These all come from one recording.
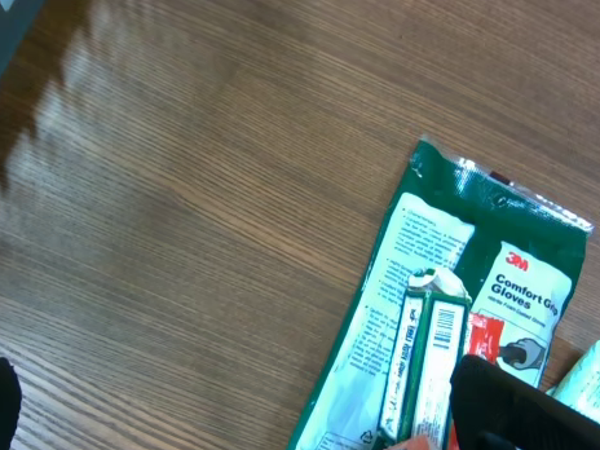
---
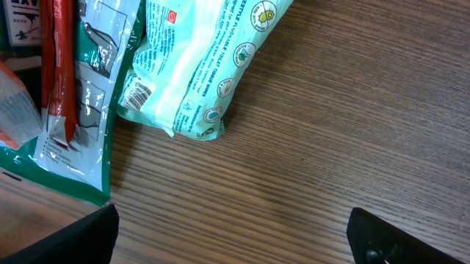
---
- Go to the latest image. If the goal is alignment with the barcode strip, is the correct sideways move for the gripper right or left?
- left
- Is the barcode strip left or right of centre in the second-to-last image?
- right
